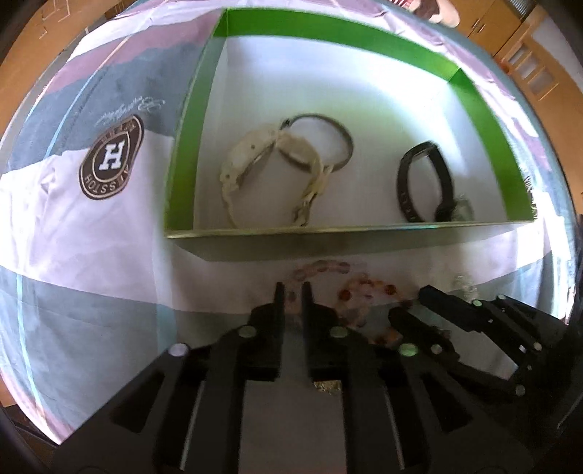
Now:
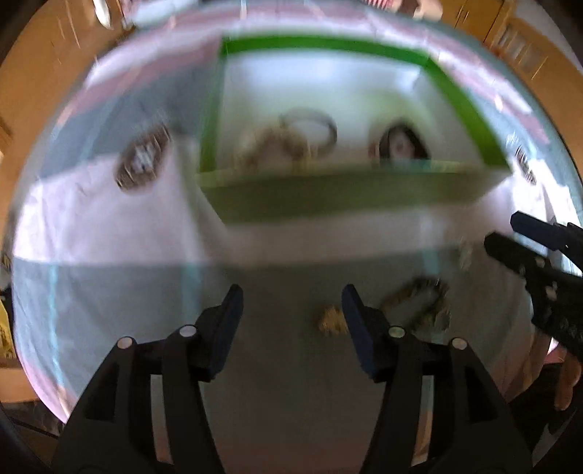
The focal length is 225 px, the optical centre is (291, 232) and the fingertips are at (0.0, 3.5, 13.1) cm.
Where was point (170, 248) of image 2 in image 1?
[139, 279]
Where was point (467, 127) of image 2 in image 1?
[487, 152]
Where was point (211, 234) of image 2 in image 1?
[188, 268]
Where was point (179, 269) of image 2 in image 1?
[152, 305]
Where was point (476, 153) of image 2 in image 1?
[495, 181]
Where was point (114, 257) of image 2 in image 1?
[78, 280]
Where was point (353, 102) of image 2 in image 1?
[371, 107]
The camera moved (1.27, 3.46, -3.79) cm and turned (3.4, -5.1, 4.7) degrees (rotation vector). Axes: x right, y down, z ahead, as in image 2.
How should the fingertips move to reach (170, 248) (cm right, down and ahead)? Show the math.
In image 1: (139, 279)
Lens distortion: too large to triangulate
Depth ≈ 16.9 cm
Right of the camera ≈ -10.1 cm
Down from the camera ≈ 1.3 cm
Offset = (right, down, depth) − fingertips = (-10.1, 1.3, 16.9) − (0.0, 3.5, 13.1) = (-10.1, -2.2, 3.8) cm
Would closing now pinch that exact spot? no
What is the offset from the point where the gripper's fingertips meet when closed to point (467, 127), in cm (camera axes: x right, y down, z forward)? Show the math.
In image 1: (487, 152)
Lens distortion: too large to triangulate
Depth ≈ 18.0 cm
Right of the camera ≈ 20.6 cm
Down from the camera ≈ -12.2 cm
Offset = (right, down, depth) − fingertips = (20.6, -12.2, 18.0) − (0.0, 3.5, 13.1) = (20.6, -15.7, 4.9) cm
Would closing now pinch that exact spot? no
